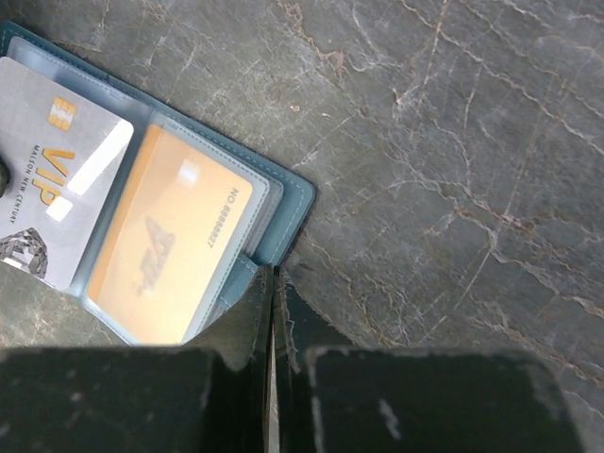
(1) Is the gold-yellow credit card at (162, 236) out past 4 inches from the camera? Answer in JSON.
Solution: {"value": true}
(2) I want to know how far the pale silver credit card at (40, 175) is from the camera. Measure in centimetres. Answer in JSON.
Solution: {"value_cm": 16.1}
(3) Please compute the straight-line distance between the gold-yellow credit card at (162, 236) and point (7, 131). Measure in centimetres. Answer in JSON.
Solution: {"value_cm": 7.4}
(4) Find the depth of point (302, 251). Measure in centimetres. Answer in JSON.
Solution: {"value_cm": 16.3}
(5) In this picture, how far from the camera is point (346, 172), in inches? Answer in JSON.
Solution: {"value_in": 6.1}
